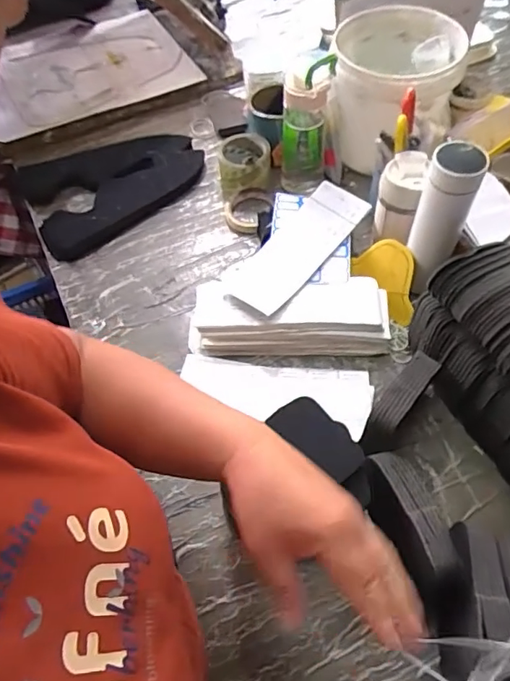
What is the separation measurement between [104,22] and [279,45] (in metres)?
0.432

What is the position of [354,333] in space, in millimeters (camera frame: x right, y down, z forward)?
(138, -10, 713)

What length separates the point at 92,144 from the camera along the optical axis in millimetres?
994

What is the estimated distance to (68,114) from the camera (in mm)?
1006

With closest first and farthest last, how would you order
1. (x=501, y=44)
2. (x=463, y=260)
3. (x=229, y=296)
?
(x=463, y=260) < (x=229, y=296) < (x=501, y=44)

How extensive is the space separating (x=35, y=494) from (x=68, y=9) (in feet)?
4.339

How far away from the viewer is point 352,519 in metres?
0.345

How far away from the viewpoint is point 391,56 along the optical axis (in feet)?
3.007

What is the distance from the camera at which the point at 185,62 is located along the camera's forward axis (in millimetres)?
1104

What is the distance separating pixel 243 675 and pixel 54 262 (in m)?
0.638

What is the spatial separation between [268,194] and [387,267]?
0.264 metres

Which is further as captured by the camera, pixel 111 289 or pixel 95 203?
pixel 95 203

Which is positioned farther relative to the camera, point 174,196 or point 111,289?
point 174,196

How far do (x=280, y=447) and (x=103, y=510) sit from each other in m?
0.127

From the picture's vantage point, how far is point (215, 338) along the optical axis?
728 millimetres

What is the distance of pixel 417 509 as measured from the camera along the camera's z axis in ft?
1.708

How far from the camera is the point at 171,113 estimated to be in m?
1.048

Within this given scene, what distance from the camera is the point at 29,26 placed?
48.98 inches

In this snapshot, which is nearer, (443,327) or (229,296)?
(443,327)

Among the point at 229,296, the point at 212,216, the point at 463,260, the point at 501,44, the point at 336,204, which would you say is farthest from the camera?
the point at 501,44

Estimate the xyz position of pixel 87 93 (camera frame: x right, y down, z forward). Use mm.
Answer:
(-341, -503, 1050)

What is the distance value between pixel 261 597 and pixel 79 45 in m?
1.157

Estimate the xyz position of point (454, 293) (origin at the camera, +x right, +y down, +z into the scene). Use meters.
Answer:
(0.233, -0.055, 0.601)
